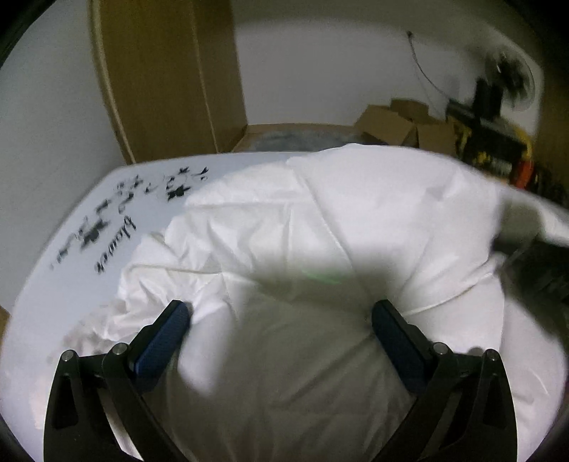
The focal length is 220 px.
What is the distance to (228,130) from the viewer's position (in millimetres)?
1091

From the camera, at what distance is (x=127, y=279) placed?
0.125 metres

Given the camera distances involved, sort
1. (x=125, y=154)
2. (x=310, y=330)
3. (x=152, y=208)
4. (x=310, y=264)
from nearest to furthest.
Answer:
(x=310, y=330), (x=310, y=264), (x=152, y=208), (x=125, y=154)

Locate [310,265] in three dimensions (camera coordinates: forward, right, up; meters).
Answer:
(0.126, 0.017, -0.015)

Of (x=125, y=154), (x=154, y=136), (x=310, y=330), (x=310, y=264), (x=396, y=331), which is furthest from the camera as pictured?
(x=154, y=136)

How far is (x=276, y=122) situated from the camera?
1359mm

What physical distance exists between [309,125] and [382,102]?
0.530 m

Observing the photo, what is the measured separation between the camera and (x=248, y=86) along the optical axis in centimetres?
118.5

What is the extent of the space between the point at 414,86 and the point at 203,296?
1.603 meters

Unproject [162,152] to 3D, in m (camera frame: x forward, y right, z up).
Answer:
(0.585, -0.386, 0.280)

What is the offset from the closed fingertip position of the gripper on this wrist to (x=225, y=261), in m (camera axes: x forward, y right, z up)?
(0.000, -0.034, 0.022)

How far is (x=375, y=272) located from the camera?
0.389 ft

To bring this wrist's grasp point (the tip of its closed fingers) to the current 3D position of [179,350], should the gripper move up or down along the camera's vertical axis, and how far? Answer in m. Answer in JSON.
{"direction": "down", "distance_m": 0.021}

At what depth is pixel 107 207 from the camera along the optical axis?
271 millimetres

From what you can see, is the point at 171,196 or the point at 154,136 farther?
the point at 154,136

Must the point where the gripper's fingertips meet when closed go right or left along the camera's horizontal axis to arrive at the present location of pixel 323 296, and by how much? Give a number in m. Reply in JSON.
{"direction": "right", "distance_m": 0.024}

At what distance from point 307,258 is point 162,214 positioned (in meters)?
0.194

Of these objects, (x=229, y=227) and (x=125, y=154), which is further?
(x=125, y=154)

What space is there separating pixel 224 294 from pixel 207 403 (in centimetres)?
6.1

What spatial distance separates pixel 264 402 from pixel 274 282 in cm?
6.8

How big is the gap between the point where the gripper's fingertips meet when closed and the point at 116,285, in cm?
16.2

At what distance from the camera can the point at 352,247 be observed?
128 millimetres

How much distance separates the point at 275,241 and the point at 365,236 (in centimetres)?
5.6

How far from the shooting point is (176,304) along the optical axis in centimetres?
9.6

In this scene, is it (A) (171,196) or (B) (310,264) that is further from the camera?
(A) (171,196)

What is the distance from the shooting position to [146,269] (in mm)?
127

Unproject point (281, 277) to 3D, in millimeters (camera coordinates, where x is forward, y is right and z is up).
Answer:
(126, 0, -22)
